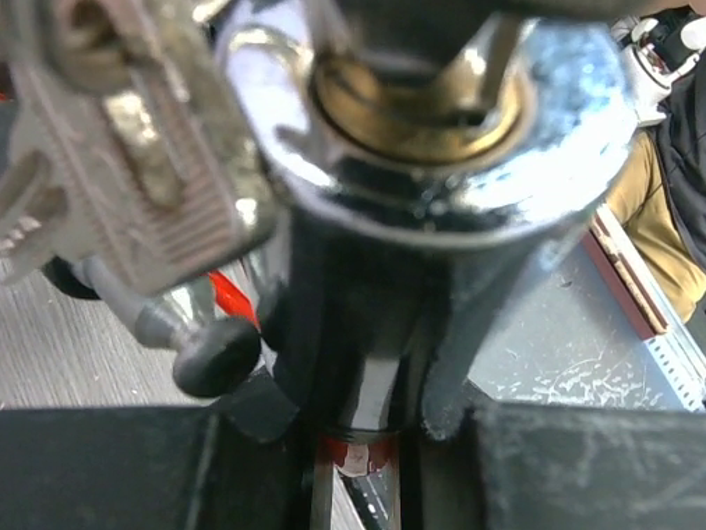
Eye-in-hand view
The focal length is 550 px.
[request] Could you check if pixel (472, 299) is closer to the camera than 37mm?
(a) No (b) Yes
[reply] a
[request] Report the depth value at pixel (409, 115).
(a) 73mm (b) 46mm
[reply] b
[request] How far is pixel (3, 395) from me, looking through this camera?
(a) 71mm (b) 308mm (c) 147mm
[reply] b
